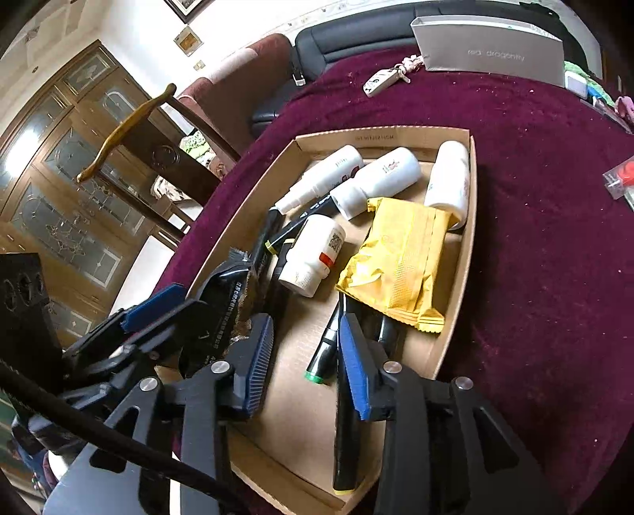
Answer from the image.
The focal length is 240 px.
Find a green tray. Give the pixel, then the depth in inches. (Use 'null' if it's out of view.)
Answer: null
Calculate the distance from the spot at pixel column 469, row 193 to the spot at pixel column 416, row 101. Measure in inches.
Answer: roughly 8.8 inches
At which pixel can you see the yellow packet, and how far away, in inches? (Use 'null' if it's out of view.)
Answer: column 396, row 261, 5.0 inches
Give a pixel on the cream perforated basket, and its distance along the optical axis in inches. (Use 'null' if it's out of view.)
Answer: null
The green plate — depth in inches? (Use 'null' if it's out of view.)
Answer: null
